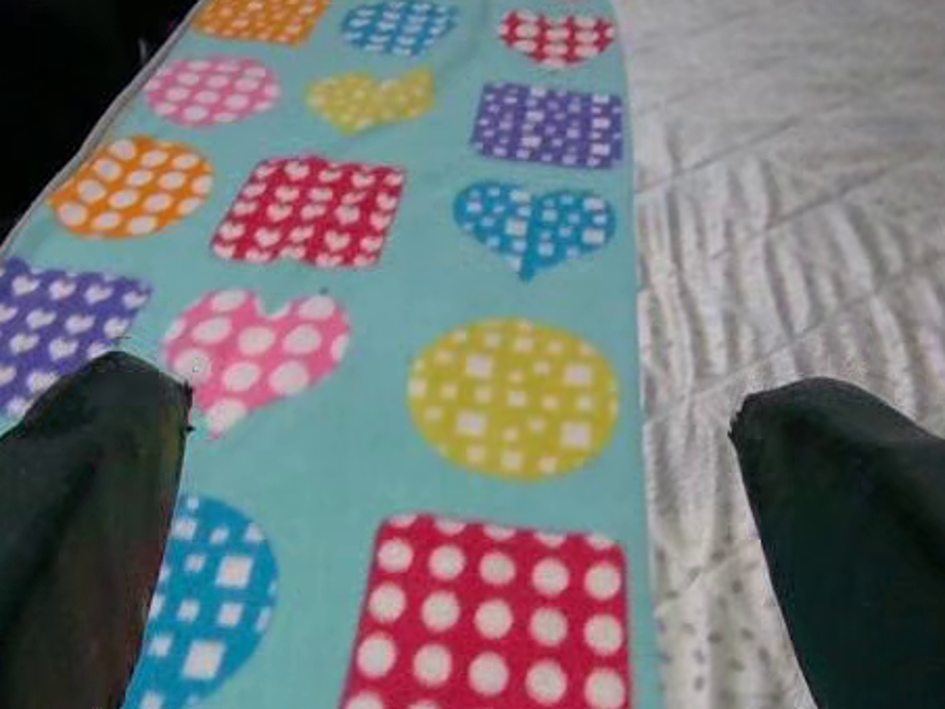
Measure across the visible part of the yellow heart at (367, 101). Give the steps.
True span ≈ 11.4 cm
Edges: (310, 105), (433, 98)
Span in pixels = √((433 − 310)² + (105 − 98)²) = 123 px
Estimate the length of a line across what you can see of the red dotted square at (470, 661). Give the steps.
True span ≈ 13.4 cm
Edges: (354, 648), (630, 680)
Span in pixels = √((630 − 354)² + (680 − 648)²) = 278 px
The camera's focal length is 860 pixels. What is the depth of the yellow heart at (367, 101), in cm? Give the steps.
Distance from the camera = focal length × true span / span in pixels = 860 × 11.4 / 123 = 79.7 cm
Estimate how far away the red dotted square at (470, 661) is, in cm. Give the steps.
Distance from the camera = focal length × true span / span in pixels = 860 × 13.4 / 278 = 41.5 cm
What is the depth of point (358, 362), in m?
0.556
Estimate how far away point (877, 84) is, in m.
0.831
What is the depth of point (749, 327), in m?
0.583
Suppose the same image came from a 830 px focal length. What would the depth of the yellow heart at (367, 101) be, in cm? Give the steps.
Distance from the camera = focal length × true span / span in pixels = 830 × 11.4 / 123 = 76.9 cm
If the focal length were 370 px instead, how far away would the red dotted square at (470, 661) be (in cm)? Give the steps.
Distance from the camera = focal length × true span / span in pixels = 370 × 13.4 / 278 = 17.8 cm
